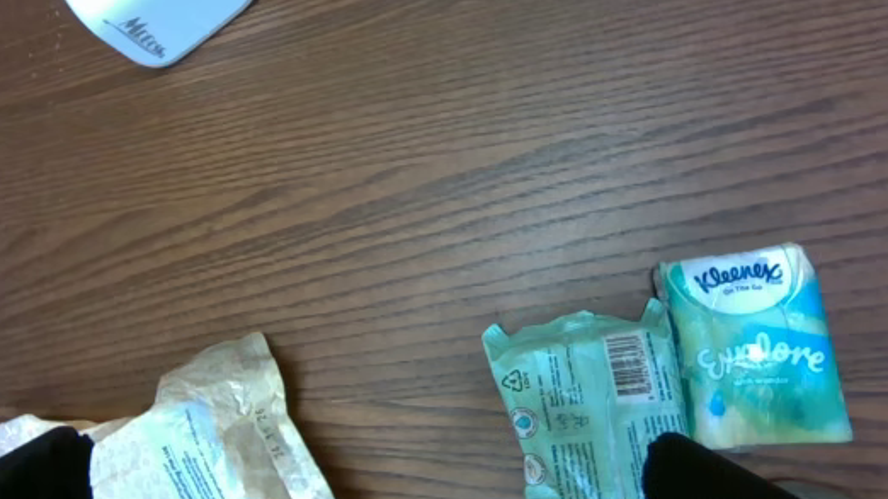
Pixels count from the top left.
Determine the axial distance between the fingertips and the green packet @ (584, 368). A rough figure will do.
The approach-axis offset between the TCP and the green packet @ (584, 368) is 120 mm.
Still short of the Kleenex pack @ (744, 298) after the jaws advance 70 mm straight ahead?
yes
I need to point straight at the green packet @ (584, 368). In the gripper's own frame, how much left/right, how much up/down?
Aligning the claw with the green packet @ (584, 368) in gripper coordinates takes 85 mm right and 68 mm down.
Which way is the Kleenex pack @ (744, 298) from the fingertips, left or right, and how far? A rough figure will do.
The left/right displacement of the Kleenex pack @ (744, 298) relative to the tool tip is 138 mm right.
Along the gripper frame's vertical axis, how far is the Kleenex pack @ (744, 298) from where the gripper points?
The TCP, moving up or down in the gripper's own frame to center on the Kleenex pack @ (744, 298), needs to go 31 mm down.
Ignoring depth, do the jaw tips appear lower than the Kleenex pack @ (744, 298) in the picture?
Yes.
